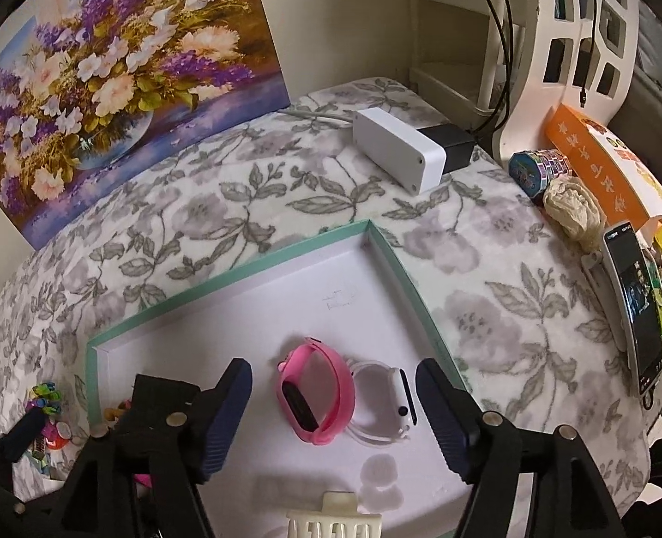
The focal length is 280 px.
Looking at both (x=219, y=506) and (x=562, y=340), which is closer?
(x=219, y=506)

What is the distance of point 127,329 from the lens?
0.661ft

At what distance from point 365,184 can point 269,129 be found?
6.93 inches

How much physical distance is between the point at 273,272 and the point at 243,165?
0.167m

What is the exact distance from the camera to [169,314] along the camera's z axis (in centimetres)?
21.0

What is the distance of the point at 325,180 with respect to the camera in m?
0.280

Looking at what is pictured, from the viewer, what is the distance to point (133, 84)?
0.852ft

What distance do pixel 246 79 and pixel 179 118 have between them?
110 millimetres

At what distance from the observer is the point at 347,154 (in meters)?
0.298

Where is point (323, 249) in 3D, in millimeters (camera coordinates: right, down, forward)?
(-6, -15, 221)

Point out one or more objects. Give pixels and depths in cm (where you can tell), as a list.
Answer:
- pink wristband (317, 395): 17.7 cm
- white watch (386, 404)
- white box (398, 150): 24.4 cm

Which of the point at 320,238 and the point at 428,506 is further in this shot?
the point at 320,238

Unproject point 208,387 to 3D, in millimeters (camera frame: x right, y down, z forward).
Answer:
(-93, 88, 187)

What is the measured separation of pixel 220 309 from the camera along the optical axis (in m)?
0.218

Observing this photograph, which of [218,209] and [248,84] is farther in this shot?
[248,84]

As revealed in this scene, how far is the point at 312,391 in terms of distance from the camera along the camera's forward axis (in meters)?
0.179

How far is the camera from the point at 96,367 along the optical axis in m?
0.188

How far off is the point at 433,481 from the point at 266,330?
162 millimetres
